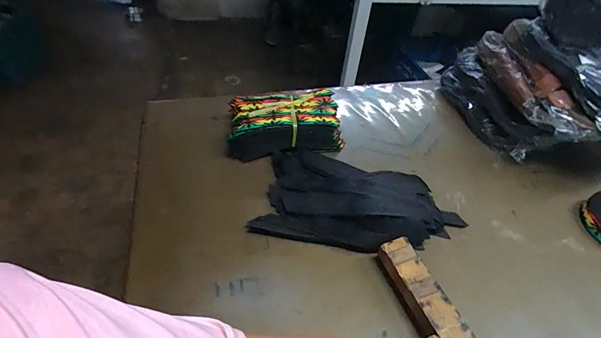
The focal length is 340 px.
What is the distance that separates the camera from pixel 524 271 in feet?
1.55

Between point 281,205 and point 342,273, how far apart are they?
0.434 ft

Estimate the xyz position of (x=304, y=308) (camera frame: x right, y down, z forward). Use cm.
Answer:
(0.5, 16.6, 40.8)

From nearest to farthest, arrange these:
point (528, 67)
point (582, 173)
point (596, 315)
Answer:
point (596, 315), point (528, 67), point (582, 173)

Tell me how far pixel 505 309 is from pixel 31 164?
1251mm

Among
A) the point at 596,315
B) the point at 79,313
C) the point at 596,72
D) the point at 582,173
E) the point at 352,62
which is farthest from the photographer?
the point at 352,62

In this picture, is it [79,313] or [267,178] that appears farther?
[267,178]

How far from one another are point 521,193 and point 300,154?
379mm

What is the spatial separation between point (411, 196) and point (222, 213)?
0.27 m

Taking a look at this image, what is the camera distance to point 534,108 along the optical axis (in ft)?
1.79

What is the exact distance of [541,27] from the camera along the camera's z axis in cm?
58.3

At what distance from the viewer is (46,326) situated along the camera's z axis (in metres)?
0.18

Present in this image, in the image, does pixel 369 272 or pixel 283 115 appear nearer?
pixel 369 272

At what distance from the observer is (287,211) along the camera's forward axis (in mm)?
496

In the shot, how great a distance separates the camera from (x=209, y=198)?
0.52 m

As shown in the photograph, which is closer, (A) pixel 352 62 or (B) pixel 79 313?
(B) pixel 79 313

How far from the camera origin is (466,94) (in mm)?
697

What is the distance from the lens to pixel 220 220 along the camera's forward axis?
18.95 inches

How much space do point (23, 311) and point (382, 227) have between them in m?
0.37

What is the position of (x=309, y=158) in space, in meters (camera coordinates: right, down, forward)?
(0.015, -0.017, 0.546)

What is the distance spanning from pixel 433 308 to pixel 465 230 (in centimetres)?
17.6

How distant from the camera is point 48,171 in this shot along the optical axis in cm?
109.5

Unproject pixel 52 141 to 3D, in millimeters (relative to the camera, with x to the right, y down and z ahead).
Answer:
(-735, -82, 1019)
